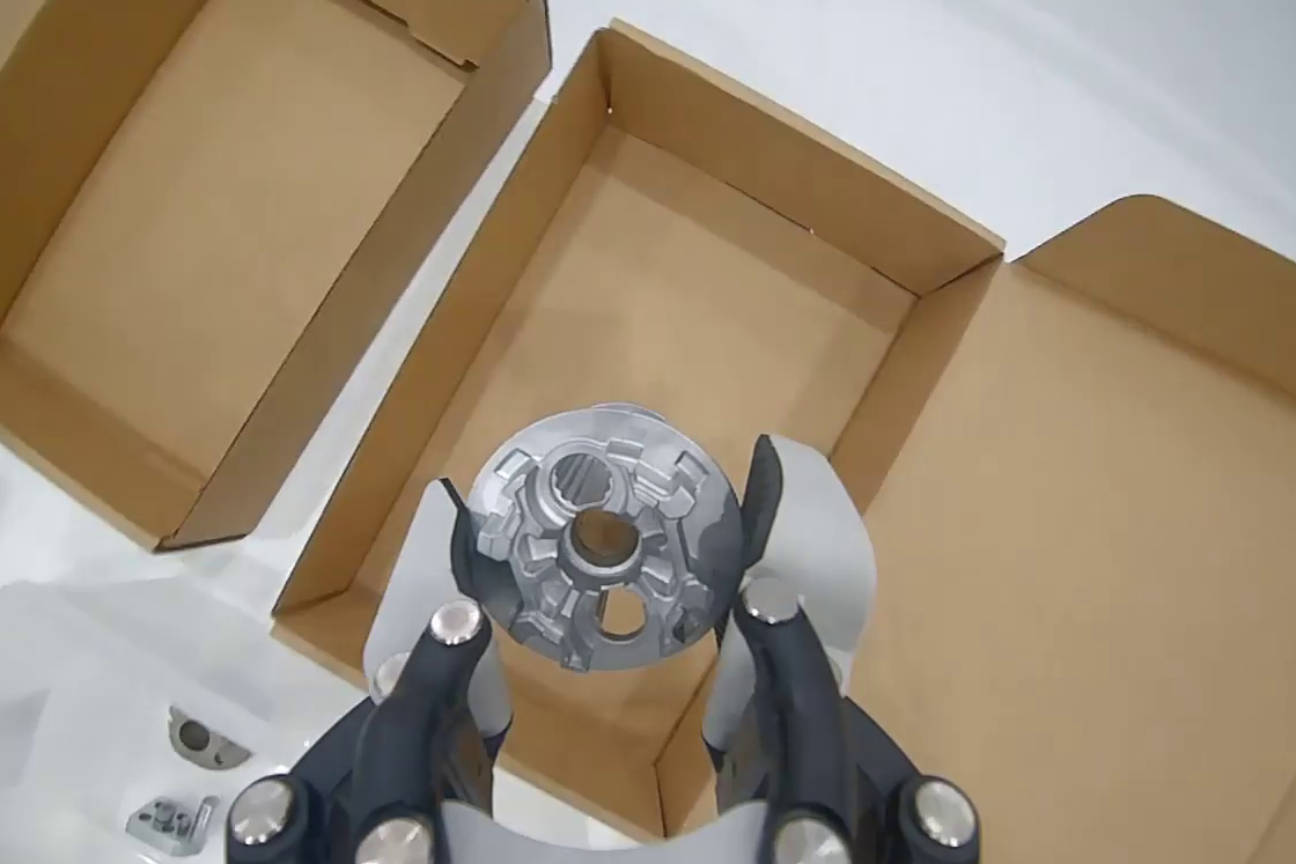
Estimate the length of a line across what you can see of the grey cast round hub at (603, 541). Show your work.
True size ≈ 5.3 cm
Endpoints: (525, 646), (684, 436)
Size in the image = √((684 - 525)² + (646 - 436)²) = 263 px
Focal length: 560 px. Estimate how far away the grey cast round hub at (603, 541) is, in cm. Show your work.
Depth = focal length · true size / size in the image = 560 · 5.3 / 263 = 11.3 cm
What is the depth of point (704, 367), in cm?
31.0
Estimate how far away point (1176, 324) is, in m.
0.220
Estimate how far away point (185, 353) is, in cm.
31.2
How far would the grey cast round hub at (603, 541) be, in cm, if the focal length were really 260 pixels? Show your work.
Depth = focal length · true size / size in the image = 260 · 5.3 / 263 = 5.2 cm
